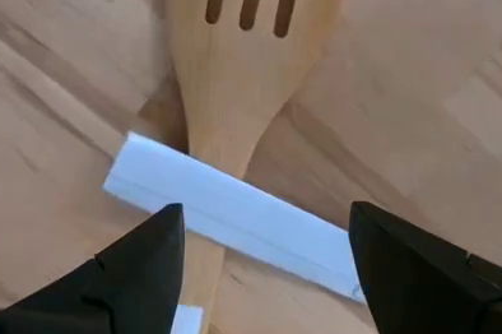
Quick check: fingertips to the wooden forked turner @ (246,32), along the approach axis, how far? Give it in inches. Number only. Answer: 2.0
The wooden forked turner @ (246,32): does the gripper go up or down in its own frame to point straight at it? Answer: up
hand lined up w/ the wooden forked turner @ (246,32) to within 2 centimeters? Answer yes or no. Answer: No.
